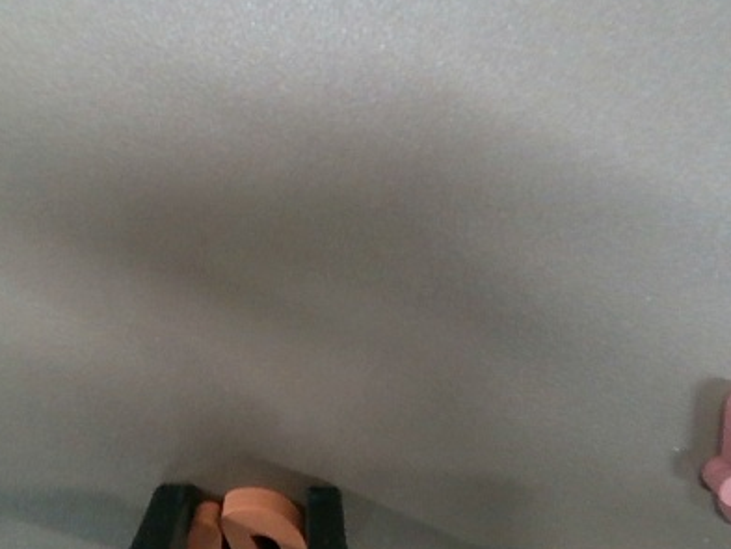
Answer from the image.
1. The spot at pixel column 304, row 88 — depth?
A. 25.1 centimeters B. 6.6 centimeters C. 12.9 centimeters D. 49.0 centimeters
C. 12.9 centimeters
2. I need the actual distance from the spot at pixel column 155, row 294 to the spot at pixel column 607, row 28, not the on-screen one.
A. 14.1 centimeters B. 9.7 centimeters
B. 9.7 centimeters
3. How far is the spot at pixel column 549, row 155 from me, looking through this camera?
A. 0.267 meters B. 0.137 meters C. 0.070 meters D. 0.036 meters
B. 0.137 meters
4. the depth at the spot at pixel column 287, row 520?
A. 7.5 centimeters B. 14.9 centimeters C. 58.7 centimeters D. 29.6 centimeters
B. 14.9 centimeters
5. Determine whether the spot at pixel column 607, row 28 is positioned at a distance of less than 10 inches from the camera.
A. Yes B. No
A. Yes
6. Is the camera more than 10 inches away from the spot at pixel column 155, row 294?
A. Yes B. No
B. No
